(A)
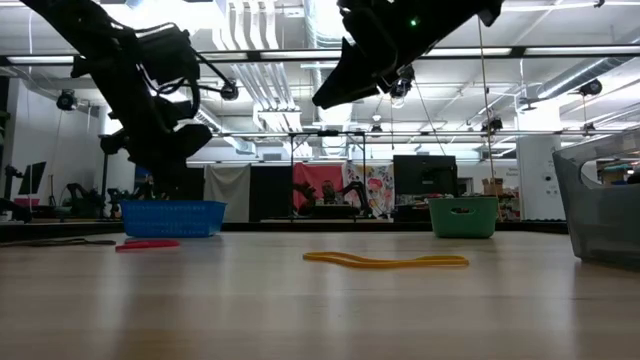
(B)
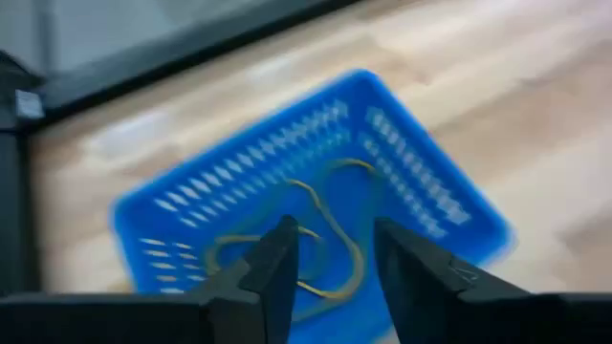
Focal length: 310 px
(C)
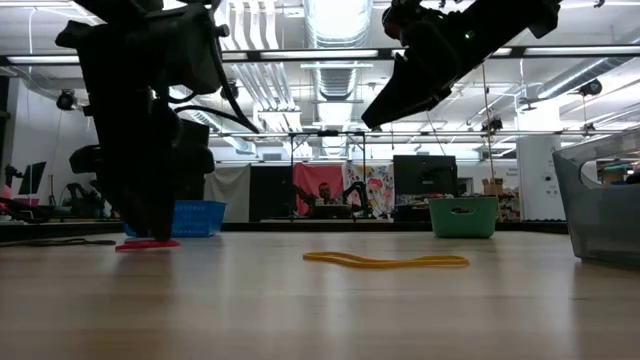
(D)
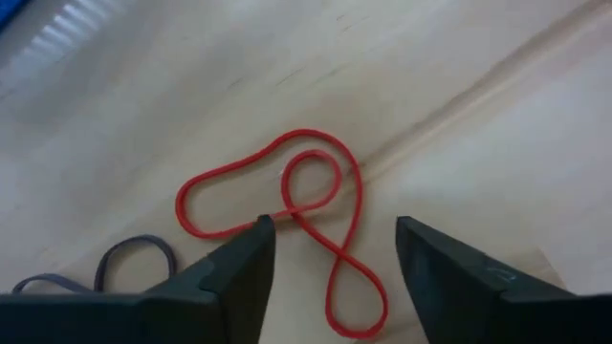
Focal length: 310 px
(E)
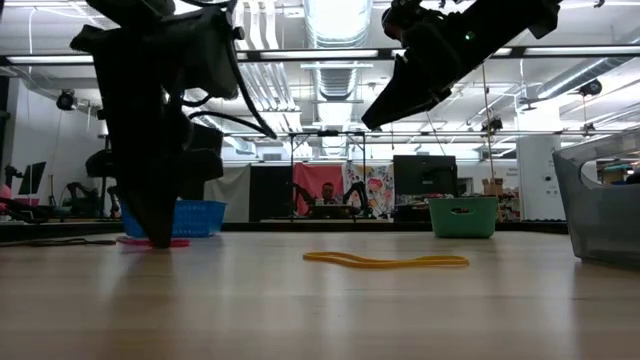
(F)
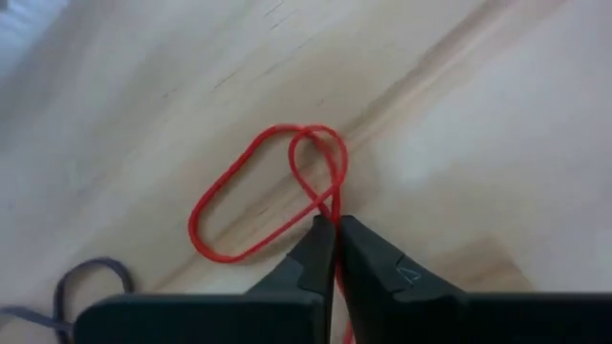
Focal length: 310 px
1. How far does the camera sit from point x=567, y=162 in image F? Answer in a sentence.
That's 10.3 centimetres.
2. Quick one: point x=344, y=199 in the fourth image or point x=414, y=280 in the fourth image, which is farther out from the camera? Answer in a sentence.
Point x=344, y=199 in the fourth image sits farther back.
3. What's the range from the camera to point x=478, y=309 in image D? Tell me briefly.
Somewhere near 6.3 centimetres.
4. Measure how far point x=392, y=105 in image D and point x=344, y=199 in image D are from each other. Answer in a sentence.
I'd say 3.9 centimetres.
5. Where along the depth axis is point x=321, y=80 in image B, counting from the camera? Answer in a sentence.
The camera is 24.0 centimetres from point x=321, y=80 in image B.
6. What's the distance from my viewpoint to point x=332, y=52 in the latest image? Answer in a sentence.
It's 10.9 centimetres away.
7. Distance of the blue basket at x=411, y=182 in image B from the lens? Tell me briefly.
Approximately 17.5 centimetres.
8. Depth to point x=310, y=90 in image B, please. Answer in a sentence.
It's about 23.8 centimetres away.
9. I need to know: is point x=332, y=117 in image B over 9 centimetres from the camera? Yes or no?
yes
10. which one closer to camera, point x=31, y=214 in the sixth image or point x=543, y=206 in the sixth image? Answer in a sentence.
Point x=543, y=206 in the sixth image is nearer the lens.
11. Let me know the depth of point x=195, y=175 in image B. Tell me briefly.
Somewhere near 16.1 centimetres.
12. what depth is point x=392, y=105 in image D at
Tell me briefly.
Maybe 11.4 centimetres.
